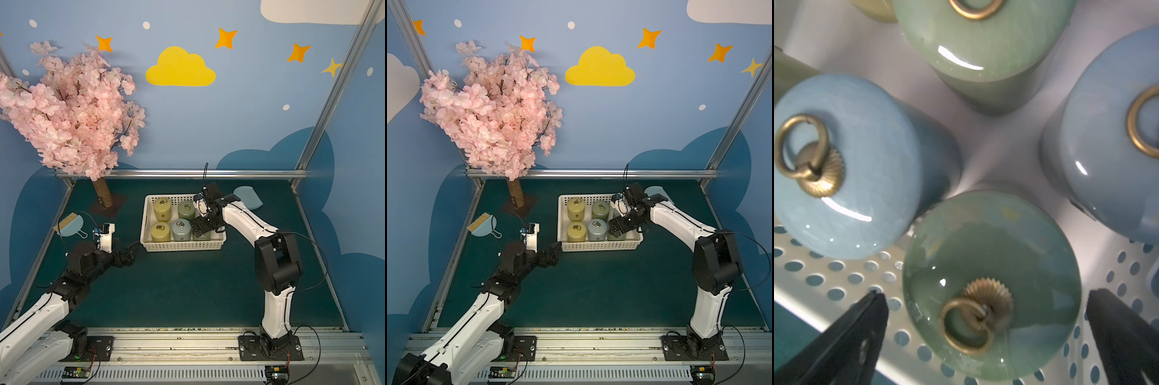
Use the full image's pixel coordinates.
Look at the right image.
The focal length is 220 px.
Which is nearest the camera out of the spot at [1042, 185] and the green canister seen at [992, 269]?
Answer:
the green canister seen at [992, 269]
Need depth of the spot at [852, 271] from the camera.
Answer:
14.5 centimetres
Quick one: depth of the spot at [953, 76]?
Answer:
9.4 centimetres
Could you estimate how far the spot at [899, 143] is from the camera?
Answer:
9.1 centimetres
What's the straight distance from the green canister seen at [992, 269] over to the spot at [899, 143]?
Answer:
6.1 centimetres
